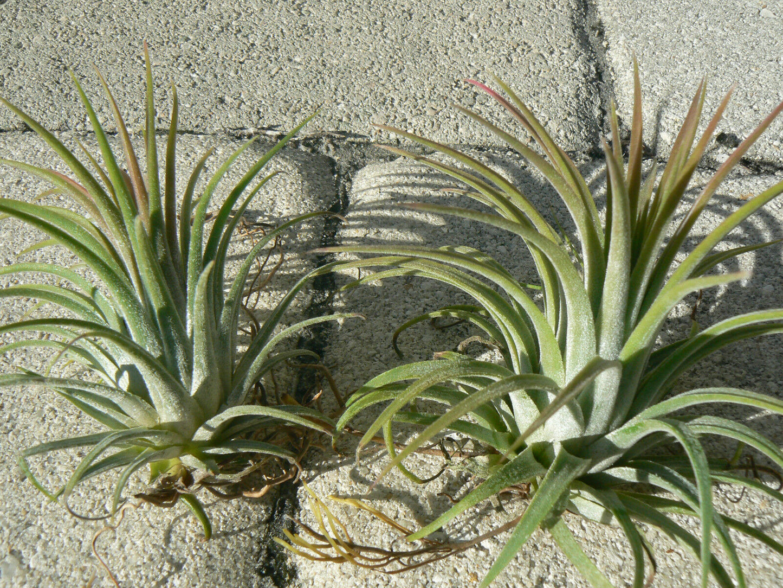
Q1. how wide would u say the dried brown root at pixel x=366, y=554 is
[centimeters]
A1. 1.2 cm

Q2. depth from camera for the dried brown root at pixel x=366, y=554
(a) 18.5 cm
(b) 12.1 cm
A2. (a)

